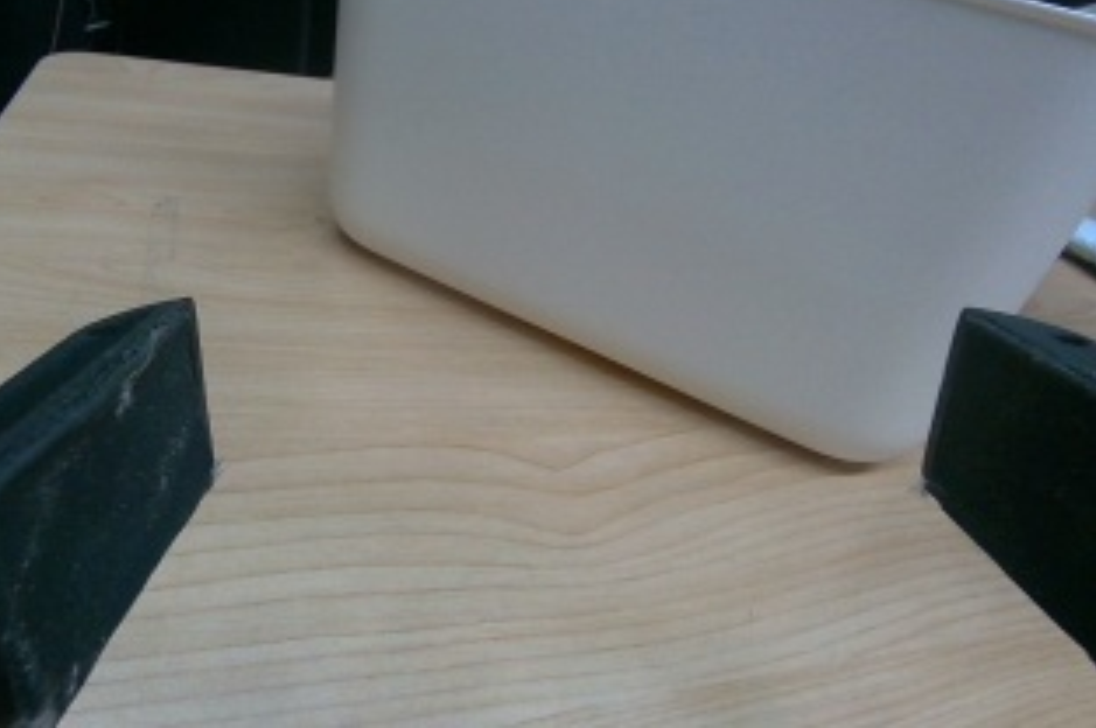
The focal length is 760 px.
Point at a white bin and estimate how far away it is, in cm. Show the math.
Location: (730, 141)
Edges: (339, 55), (1054, 255)
Size in the image = √((1054 − 339)² + (255 − 55)²) = 742 px
Physical size ≈ 23.0 cm
Depth = focal length × physical size / size in the image = 760 × 23.0 / 742 = 23.6 cm
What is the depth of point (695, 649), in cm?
18.5
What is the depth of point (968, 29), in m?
0.18
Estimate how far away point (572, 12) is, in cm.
22.2
